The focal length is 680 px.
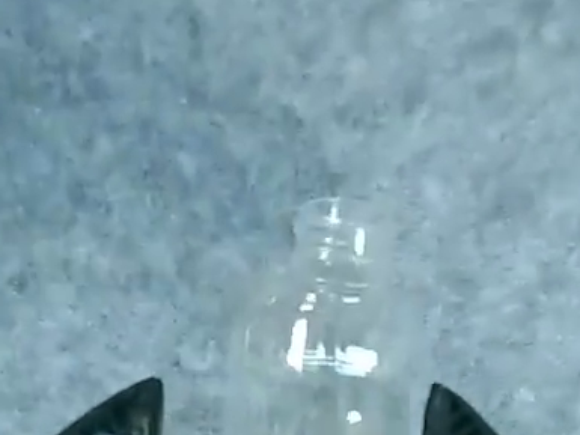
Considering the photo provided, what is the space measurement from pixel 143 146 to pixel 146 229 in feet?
0.06

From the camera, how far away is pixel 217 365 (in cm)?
15.9

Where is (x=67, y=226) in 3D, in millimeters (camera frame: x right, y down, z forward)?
(-49, 2, 148)

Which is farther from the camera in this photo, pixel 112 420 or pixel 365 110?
pixel 365 110

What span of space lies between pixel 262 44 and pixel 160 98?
0.02m

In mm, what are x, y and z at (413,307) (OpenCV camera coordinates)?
(28, 21, 158)

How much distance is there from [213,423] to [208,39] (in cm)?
9.0

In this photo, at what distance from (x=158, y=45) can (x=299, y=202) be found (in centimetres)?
4.4

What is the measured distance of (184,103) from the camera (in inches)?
5.61

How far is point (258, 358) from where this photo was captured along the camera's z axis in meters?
0.16

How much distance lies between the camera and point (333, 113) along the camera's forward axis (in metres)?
0.15

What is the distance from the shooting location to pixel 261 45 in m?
0.14

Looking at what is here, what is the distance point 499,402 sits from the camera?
16.6 centimetres

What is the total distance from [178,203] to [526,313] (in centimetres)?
8.3

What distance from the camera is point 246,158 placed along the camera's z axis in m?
0.15

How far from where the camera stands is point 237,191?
14.8cm

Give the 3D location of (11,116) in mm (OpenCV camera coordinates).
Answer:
(-58, -21, 141)

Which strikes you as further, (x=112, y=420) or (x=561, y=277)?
(x=561, y=277)

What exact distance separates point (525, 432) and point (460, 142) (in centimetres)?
7.5

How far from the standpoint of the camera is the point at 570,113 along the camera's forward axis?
149mm
